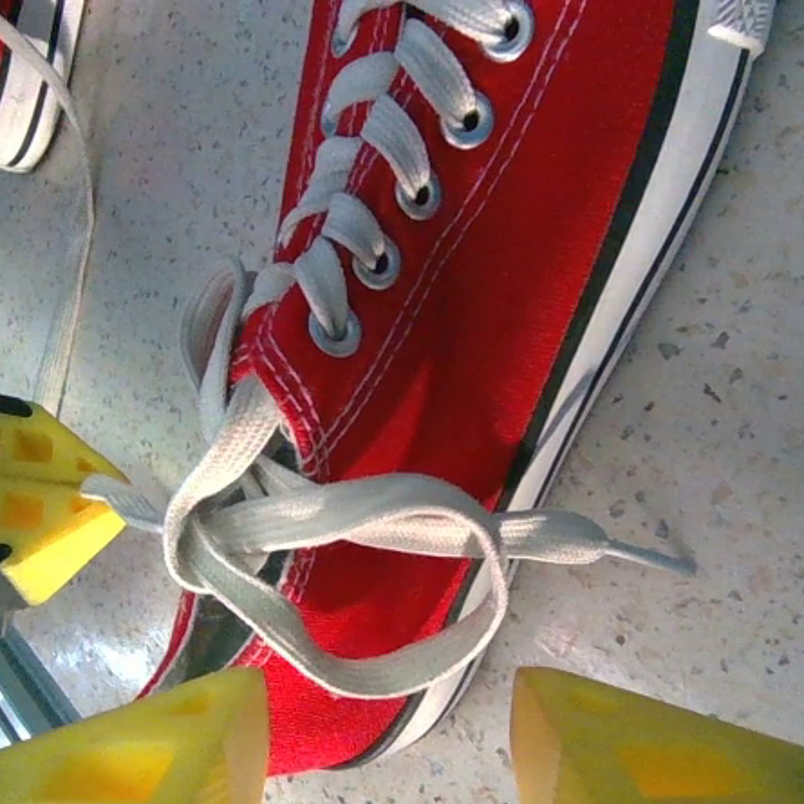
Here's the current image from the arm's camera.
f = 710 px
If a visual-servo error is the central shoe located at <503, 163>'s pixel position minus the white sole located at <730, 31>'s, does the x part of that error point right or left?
left
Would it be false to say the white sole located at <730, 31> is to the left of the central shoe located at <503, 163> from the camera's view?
yes
